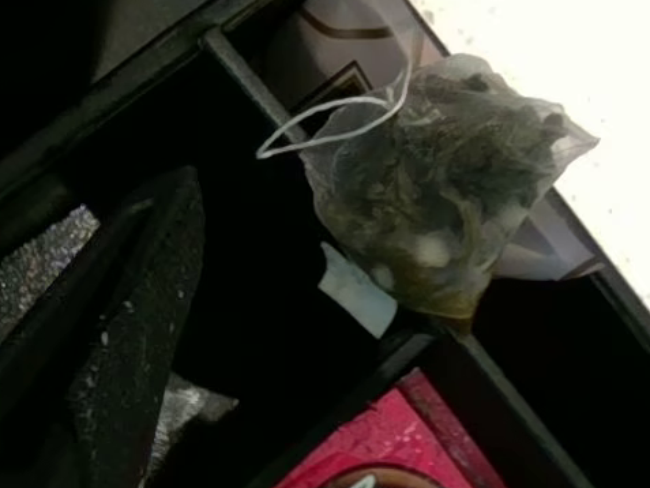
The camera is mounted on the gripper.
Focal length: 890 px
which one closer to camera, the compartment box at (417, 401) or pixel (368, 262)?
pixel (368, 262)
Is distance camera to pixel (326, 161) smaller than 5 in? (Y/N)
N
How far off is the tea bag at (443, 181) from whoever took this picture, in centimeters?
17 cm
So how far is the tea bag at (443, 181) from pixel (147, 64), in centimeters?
7 cm
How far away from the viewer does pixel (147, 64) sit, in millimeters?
188 mm
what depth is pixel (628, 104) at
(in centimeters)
35 cm
